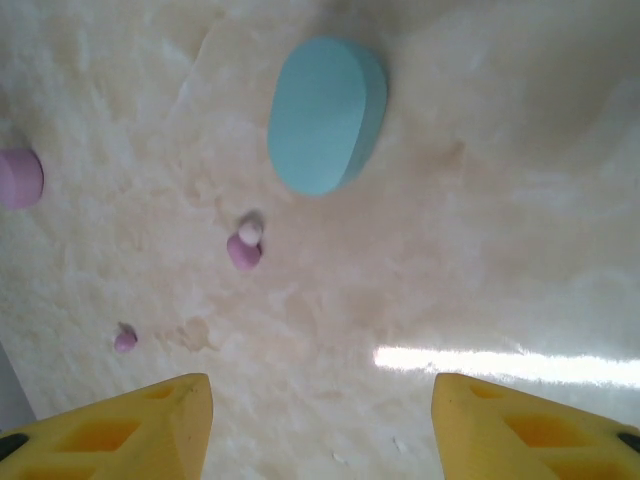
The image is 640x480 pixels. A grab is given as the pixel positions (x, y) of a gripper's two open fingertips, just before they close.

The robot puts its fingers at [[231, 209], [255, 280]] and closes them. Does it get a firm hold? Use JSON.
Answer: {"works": true}

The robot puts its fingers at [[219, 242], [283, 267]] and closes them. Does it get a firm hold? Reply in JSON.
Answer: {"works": true}

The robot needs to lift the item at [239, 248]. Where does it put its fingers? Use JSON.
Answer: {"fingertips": [[225, 235], [276, 250]]}

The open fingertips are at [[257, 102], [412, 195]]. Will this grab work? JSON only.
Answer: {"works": true}

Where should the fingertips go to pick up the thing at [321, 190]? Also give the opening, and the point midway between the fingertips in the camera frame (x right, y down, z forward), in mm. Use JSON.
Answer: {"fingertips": [[316, 23], [365, 206]], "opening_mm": 76, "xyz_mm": [9, -52, 162]}

